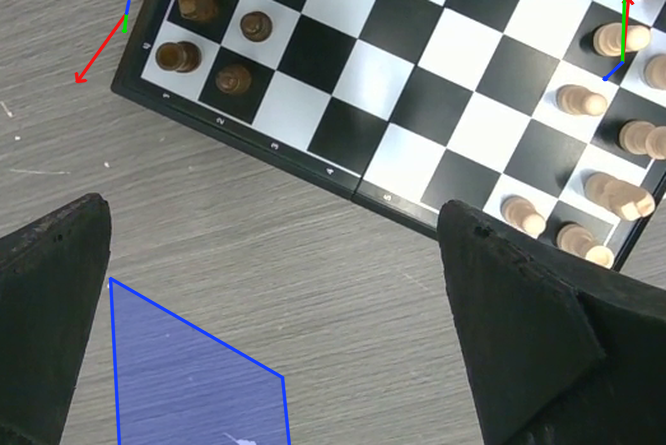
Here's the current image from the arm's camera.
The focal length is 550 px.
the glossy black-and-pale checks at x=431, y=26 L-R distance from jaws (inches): 3.0 right
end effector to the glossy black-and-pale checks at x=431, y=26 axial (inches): 5.5
